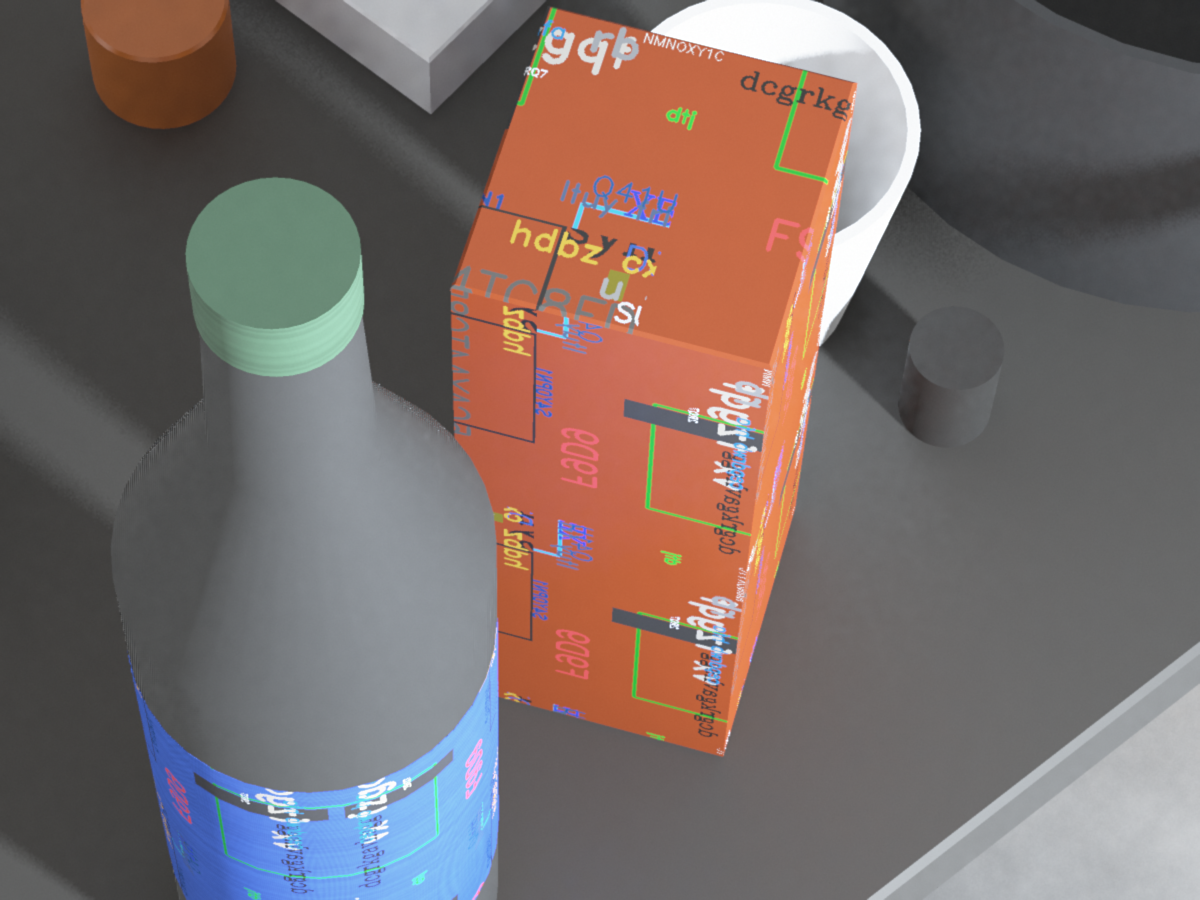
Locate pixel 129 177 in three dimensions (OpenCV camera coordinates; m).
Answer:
(-0.123, -0.071, 1.032)

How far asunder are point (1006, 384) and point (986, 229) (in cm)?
4.2

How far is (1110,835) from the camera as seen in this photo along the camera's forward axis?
1.733 metres

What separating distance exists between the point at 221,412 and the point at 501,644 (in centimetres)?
24.2

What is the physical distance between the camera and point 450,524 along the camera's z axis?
759 mm

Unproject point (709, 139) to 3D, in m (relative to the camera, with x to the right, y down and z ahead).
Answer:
(0.022, -0.064, 0.806)

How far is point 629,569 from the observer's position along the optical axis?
2.892 ft

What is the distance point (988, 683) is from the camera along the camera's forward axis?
38.22 inches

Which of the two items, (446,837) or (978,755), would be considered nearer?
(446,837)

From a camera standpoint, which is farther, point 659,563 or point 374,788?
point 659,563

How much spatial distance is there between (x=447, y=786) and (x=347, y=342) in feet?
0.532

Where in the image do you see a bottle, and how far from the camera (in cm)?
(309, 590), 73.9 cm

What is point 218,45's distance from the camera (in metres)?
1.019

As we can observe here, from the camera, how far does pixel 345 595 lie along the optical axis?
0.742 meters

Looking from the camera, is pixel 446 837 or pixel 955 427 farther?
pixel 955 427

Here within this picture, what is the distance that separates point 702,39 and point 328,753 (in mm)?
268

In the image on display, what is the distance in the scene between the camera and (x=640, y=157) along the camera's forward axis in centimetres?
80.4

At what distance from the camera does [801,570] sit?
984mm
